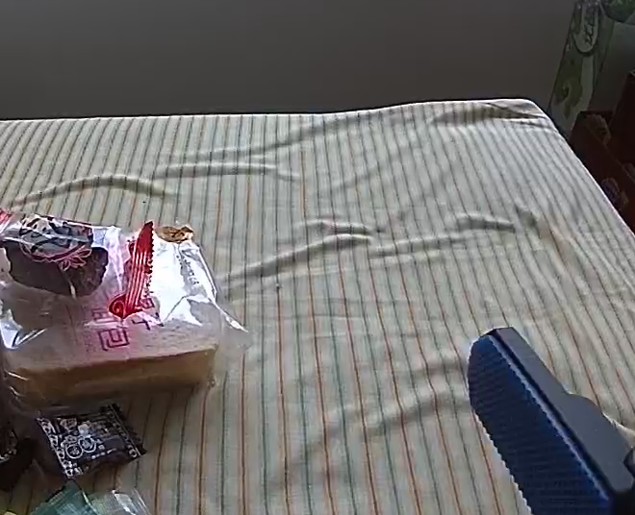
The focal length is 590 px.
Operator: Which one is more in the foreground, pixel (597, 125) or pixel (413, 512)?
Robot: The closer one is pixel (413, 512).
Operator: Which one is more in the foreground, pixel (166, 10) or pixel (76, 342)?
Robot: The closer one is pixel (76, 342).
Operator: Which one is more in the foreground, pixel (132, 502) or pixel (222, 138)?
Robot: The closer one is pixel (132, 502).
Operator: Report the depth value at pixel (134, 277).
Robot: The camera is 23.8 centimetres from pixel (134, 277).
Operator: Could you work out the distance between pixel (166, 10) and pixel (413, 512)?
Robot: My estimate is 74.5 centimetres.
